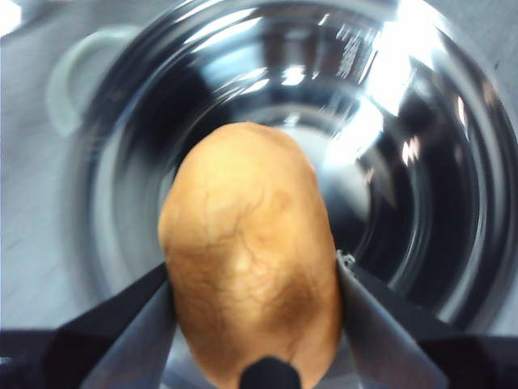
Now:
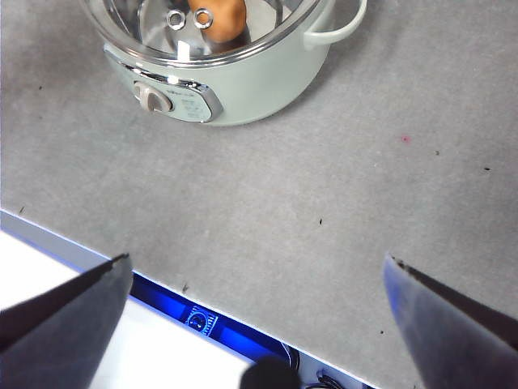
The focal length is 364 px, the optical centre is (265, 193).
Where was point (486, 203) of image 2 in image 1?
out of view
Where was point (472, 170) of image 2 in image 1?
out of view
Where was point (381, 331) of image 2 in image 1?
out of view
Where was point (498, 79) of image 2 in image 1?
out of view
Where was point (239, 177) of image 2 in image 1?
out of view
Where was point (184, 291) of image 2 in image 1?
out of view
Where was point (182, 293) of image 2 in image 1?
out of view
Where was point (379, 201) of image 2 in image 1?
out of view
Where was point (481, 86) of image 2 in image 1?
out of view
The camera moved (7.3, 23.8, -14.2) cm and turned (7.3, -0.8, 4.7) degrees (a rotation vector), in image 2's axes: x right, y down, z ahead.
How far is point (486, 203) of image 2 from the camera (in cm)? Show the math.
Match in image 1: out of view, so can't triangulate
Depth ≈ 38.7 cm
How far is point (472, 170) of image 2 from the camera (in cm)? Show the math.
Match in image 1: out of view, so can't triangulate
Depth ≈ 39.6 cm
